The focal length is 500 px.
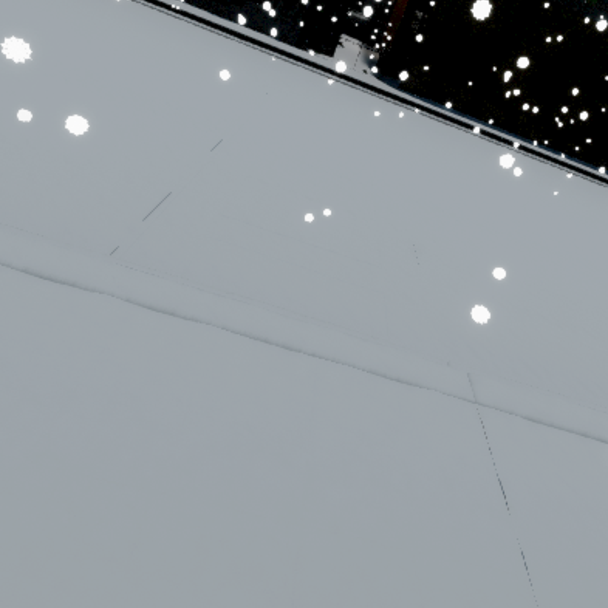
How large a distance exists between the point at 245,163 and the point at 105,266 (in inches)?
152

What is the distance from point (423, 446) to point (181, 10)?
17.5 m

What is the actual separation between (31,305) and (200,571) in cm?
185

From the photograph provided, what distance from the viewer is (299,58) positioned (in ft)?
54.2

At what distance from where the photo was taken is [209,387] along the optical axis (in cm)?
301

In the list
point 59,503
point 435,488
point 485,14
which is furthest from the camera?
point 485,14

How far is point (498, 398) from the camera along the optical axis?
148 inches

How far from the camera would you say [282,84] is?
12.7 metres

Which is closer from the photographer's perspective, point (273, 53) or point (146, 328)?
point (146, 328)

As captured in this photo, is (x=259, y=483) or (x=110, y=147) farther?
(x=110, y=147)

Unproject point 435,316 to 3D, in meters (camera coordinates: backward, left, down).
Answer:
(-5.09, -1.39, 0.12)

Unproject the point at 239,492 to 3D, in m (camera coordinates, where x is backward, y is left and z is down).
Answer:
(-2.54, 0.29, 0.89)

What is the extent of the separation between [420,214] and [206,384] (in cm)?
558

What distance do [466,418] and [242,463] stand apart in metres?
1.67

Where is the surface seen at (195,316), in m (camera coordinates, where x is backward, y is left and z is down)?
(-3.46, 0.71, 0.06)

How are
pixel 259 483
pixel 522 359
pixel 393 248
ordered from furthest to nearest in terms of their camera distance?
1. pixel 393 248
2. pixel 522 359
3. pixel 259 483

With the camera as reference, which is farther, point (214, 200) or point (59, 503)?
point (214, 200)

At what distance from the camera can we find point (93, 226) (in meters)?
4.52

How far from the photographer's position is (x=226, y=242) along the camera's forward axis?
498 cm

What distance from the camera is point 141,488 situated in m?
2.42

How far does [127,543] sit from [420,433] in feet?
5.83

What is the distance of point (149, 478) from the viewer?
8.10 feet

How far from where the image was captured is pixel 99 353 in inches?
117
